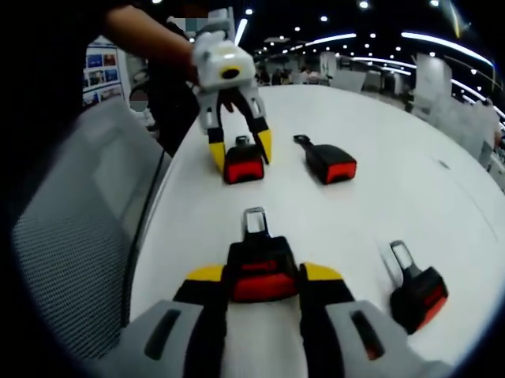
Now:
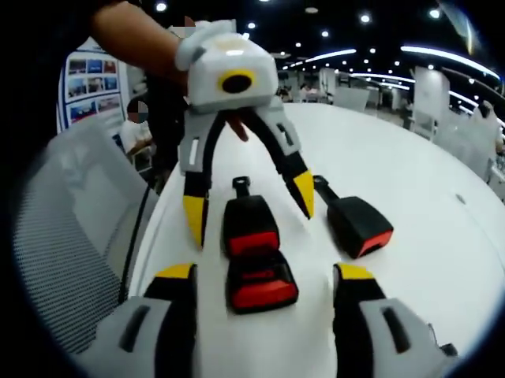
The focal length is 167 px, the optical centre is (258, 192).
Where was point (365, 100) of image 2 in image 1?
[361, 82]
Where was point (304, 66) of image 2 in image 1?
[305, 50]
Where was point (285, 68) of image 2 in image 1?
[284, 51]
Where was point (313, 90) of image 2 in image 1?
[314, 73]
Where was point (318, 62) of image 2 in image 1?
[318, 46]
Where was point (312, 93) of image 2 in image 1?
[313, 76]
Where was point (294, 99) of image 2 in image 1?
[294, 82]
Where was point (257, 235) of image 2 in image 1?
[249, 162]
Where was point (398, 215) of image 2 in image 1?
[371, 163]
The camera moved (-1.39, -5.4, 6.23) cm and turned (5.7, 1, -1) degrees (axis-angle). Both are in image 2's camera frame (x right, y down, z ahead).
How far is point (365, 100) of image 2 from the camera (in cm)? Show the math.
Match in image 1: (361, 82)
Lens distortion: too large to triangulate
Estimated depth: about 101.7 cm
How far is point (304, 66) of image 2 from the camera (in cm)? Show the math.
Match in image 1: (305, 50)
Lens distortion: too large to triangulate
Estimated depth: about 473.2 cm
